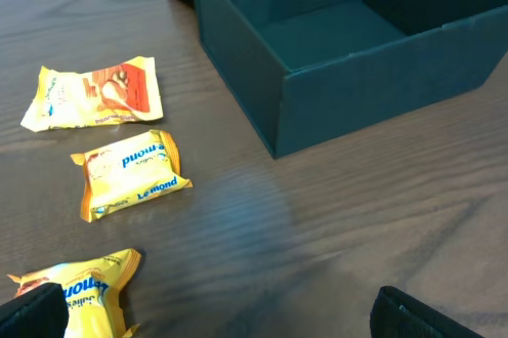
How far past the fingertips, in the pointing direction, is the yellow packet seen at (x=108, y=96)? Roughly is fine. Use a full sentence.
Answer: The approach-axis offset between the TCP and the yellow packet seen at (x=108, y=96) is 8 in.
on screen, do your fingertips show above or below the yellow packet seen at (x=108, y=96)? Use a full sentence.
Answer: In the photo, the fingertips are below the yellow packet seen at (x=108, y=96).
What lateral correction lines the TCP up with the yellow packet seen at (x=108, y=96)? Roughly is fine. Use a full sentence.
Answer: To be in line with the yellow packet seen at (x=108, y=96), the fingertips should slide 4 in left.
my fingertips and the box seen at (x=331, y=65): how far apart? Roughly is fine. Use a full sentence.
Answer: Right now, the box seen at (x=331, y=65) is 7 in from the gripper tips.
